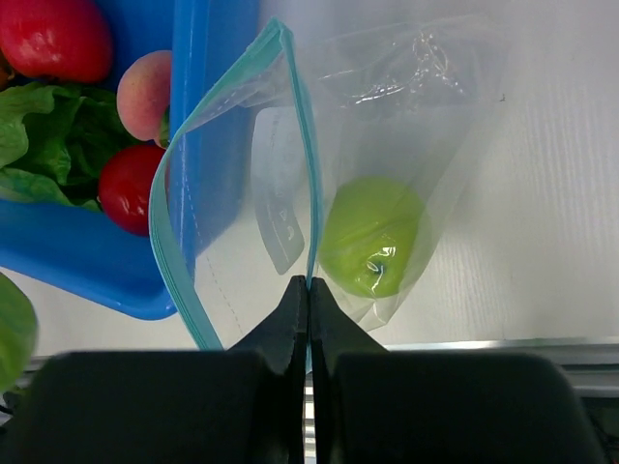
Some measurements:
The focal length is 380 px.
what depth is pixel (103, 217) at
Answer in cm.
Its depth is about 33.7 cm.
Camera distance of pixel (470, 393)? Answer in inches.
Its depth is about 1.3 in.
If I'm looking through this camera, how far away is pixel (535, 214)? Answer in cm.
Estimated at 27.2 cm.
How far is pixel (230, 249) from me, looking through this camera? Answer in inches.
Estimated at 14.3 in.
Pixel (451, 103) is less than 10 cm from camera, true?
no
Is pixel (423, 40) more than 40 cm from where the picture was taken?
no
